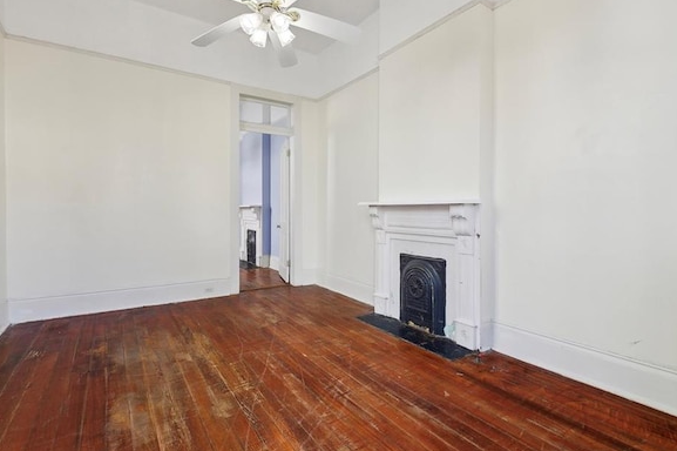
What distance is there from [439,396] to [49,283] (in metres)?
3.76

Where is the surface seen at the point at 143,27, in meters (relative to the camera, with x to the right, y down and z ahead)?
(-2.20, -2.24, 3.71)

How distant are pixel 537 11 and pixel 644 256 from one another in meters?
1.84

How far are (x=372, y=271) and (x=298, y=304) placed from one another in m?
0.96

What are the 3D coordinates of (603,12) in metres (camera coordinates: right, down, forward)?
(1.67, -1.34, 2.13)

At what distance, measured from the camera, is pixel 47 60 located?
3.27 meters

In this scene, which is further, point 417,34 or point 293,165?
point 293,165

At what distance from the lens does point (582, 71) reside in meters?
2.24

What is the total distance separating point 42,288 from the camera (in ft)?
10.9

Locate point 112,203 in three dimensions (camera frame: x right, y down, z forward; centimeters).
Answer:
(-249, -24, 363)

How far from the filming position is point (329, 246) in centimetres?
483

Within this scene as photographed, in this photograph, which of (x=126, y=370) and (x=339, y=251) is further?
(x=339, y=251)

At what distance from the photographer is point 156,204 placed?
389 cm

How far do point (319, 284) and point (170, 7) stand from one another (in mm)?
3946

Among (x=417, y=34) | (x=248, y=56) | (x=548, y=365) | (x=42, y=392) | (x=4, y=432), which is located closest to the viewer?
(x=4, y=432)

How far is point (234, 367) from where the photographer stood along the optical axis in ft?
7.84

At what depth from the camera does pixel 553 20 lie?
238 centimetres

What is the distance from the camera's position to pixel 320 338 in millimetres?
2943

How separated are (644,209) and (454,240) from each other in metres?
1.20

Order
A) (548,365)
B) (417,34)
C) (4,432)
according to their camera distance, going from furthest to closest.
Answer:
(417,34)
(548,365)
(4,432)

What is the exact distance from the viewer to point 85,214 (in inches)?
137

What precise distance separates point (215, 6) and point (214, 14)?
176mm
